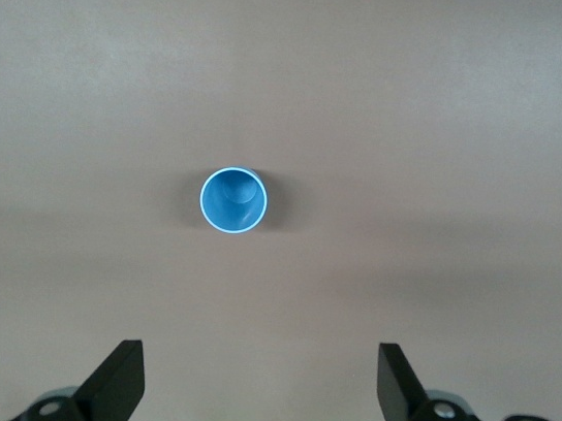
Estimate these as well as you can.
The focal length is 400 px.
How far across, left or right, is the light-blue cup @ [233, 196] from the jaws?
6.7 cm to the left
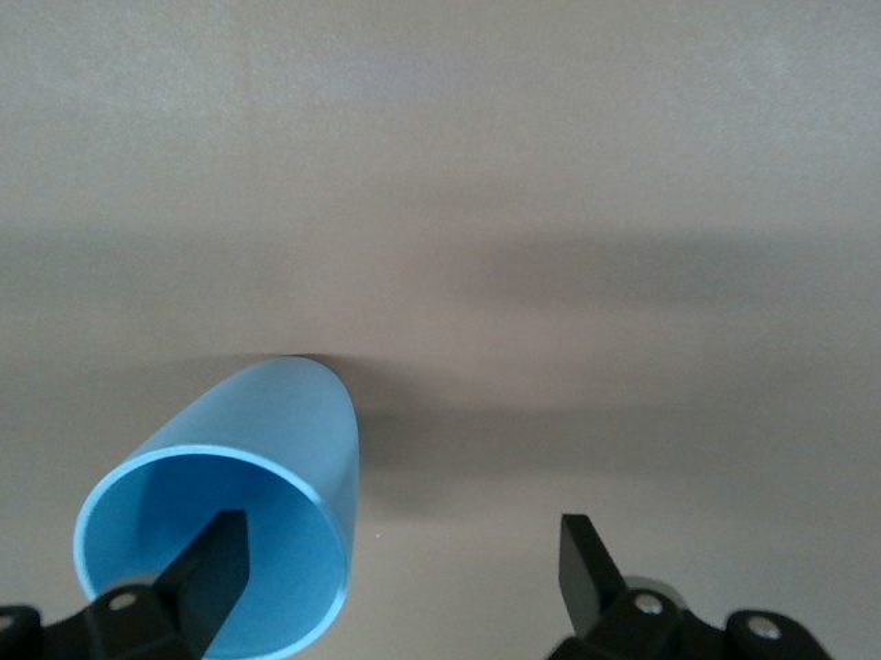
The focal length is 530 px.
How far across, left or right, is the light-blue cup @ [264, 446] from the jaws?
4.0 cm to the left
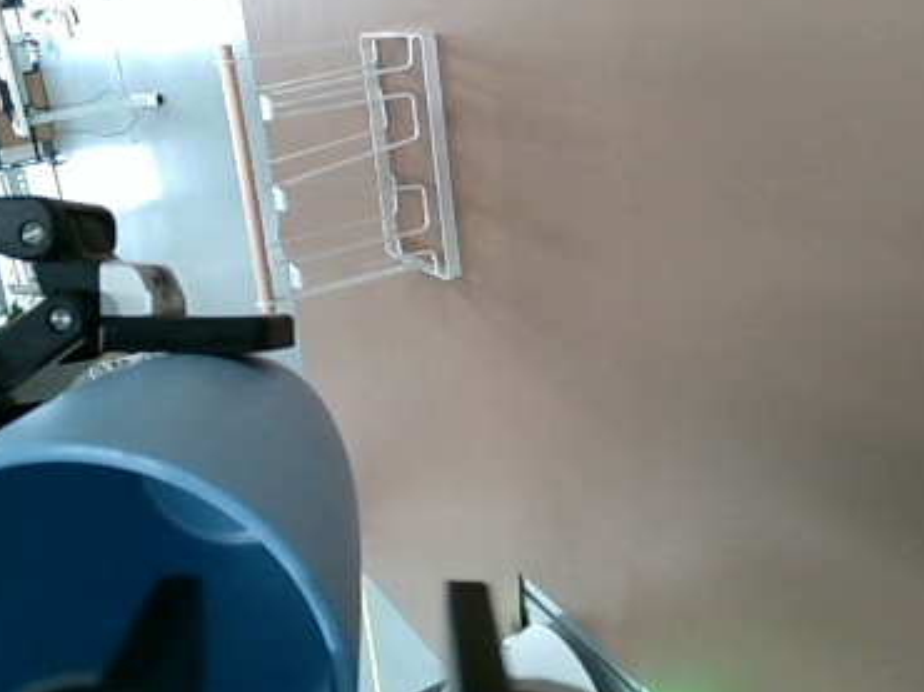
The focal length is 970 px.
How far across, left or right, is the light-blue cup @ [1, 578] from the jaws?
6.4 cm to the left
